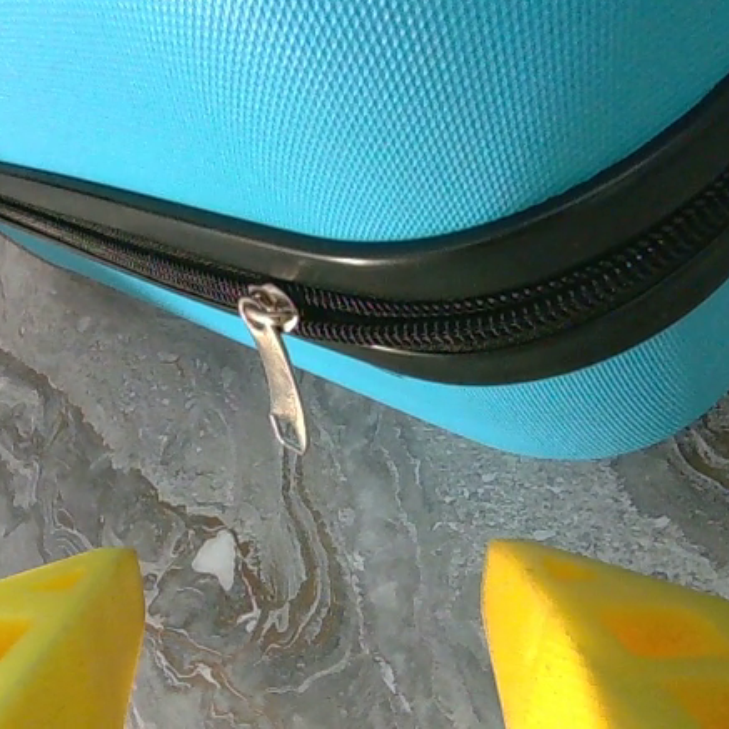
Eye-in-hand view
tcp to the black zipper along the approach axis, how far Answer: 26 millimeters.
Advance the TCP 9 millimeters along its approach direction: would it remain short of the luggage? True or false? Answer: True.
Need to align with the black zipper: what's my horizontal and vertical correction? Answer: Right: 34 millimeters, then up: 29 millimeters.
Could you tell me how far to the left or right the luggage is from the fingers? Answer: Right: 25 millimeters.
Compute the up-down displacement of the luggage from the gripper's pointing axis in the gripper's frame. Answer: Up: 53 millimeters.
